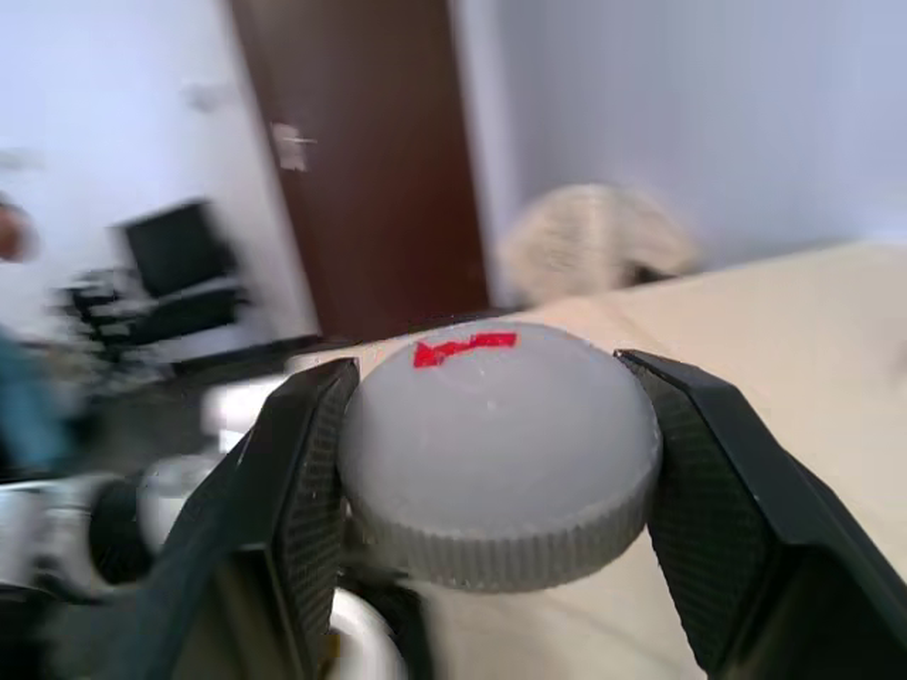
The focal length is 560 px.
Looking at the picture, what's the actual width of the lid, in metres?
Looks like 0.046 metres.
I'd like the distance from the camera to the lid. Give it in metres.
0.074 metres or so.
